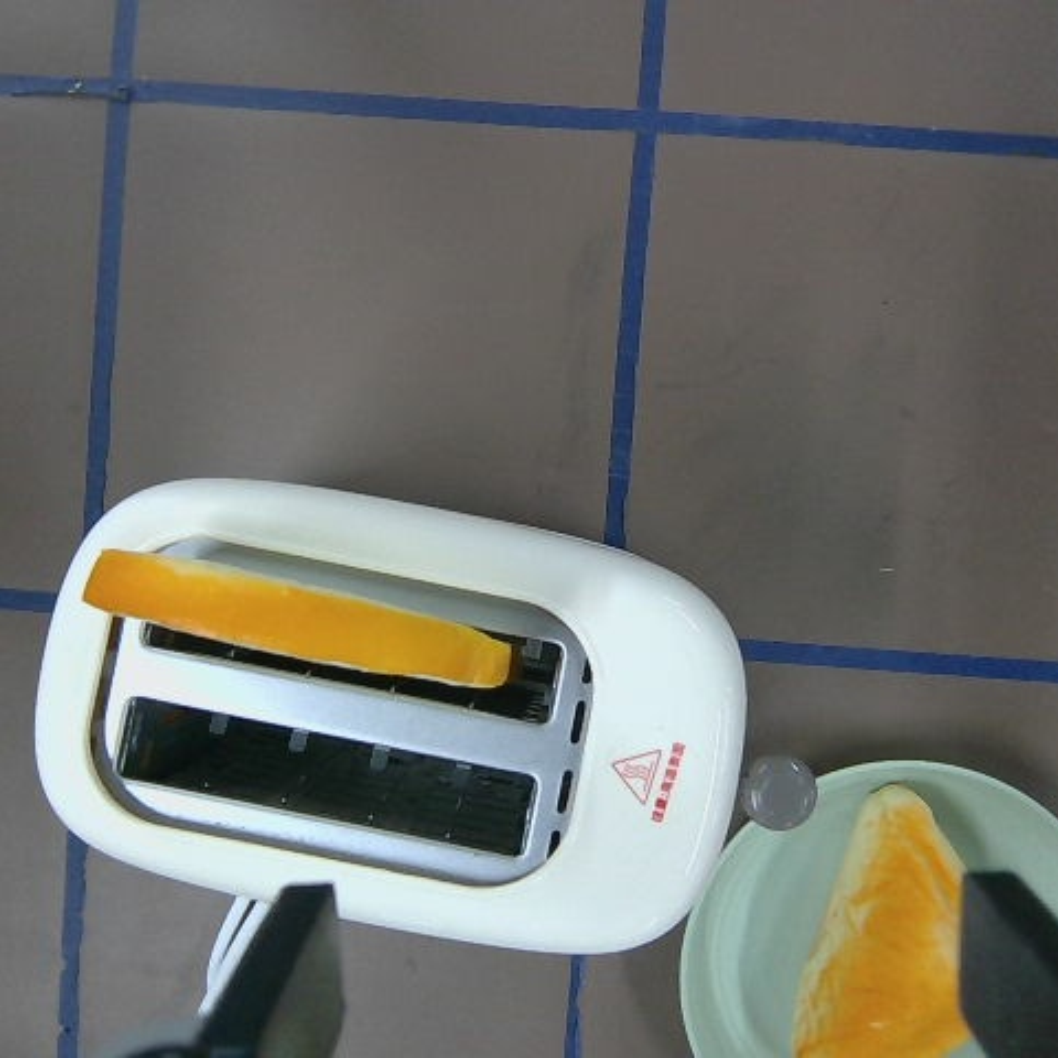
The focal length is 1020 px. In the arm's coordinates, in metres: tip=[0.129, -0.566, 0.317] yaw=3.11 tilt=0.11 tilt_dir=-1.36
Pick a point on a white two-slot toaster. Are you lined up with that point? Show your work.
White two-slot toaster: at (545, 814)
Where the gripper would land: (622, 726)
Gap right in the picture ≈ -0.024 m
Gap up in the picture ≈ -0.028 m
Picture right, in the arm's axes = (cos(yaw), sin(yaw)) = (cos(3.11), sin(3.11)) = (-1.000, 0.032)
Picture up, in the arm's axes = (-sin(yaw), cos(yaw)) = (-0.032, -1.000)
Move = gap right × picture right + gap up × picture up = -0.024 × (-1.000, 0.032) + (-0.028) × (-0.032, -1.000) = (0.025, 0.027) m
New position = tip + move = (0.129, -0.566) + (0.025, 0.027) = (0.154, -0.539) m
Distance to move = √(0.025² + 0.027²) = 0.037 m
Lined up (within 0.02 m)? 0.037 ≥ 0.02, so no
